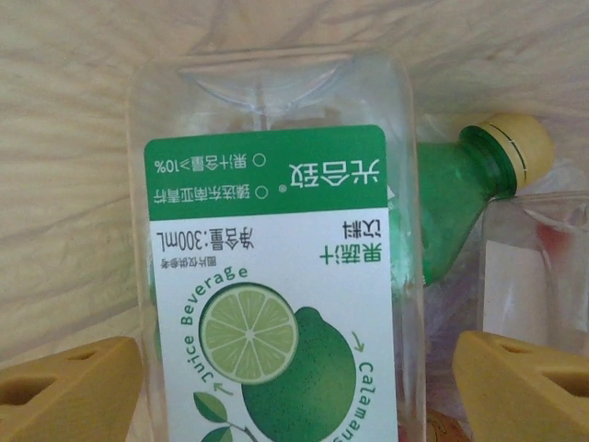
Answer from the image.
**Should the TCP slide left or right to align with the green bottle?**
right

**Along the approach direction, how far must the gripper still advance to reach the green bottle? Round it.**
9 cm

